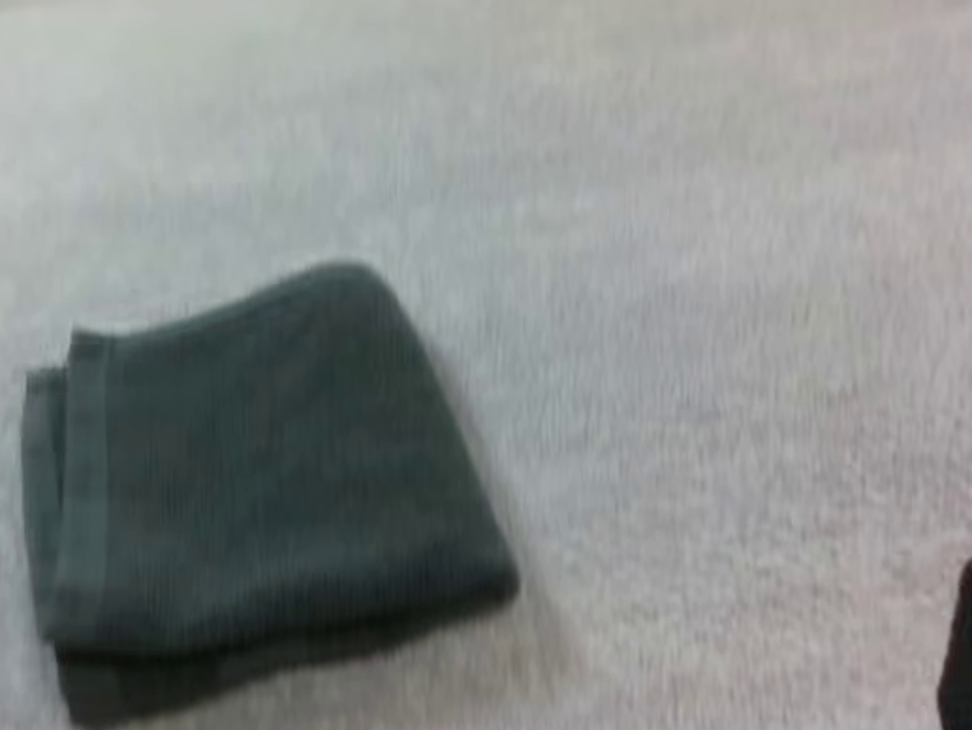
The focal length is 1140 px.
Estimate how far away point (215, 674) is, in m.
0.33
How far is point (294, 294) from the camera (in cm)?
39.8
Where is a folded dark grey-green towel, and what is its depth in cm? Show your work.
Position in the image: (260, 490)
Opposite edges: (23, 502), (458, 425)
Apparent size = sqrt((458 - 23)**2 + (502 - 425)**2) = 442 px
True size ~ 14.0 cm
Distance from the camera = focal length * true size / apparent size = 1140 * 14.0 / 442 = 36.1 cm
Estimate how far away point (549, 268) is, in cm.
42.8
